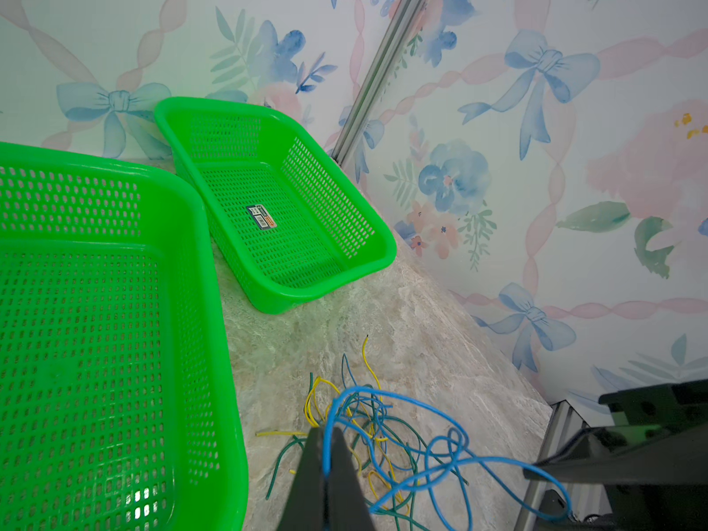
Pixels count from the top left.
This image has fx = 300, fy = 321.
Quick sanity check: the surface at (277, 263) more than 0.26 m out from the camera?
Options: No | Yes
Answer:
Yes
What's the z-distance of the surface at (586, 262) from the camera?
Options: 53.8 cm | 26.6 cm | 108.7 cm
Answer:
53.8 cm
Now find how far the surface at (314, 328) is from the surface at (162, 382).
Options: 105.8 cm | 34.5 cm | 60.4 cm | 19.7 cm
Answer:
19.7 cm
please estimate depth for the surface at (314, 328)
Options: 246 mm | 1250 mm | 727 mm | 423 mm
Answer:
423 mm
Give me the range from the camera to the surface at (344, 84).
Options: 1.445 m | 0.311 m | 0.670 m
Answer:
0.670 m
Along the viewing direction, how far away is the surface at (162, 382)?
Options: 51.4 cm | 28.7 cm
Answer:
28.7 cm
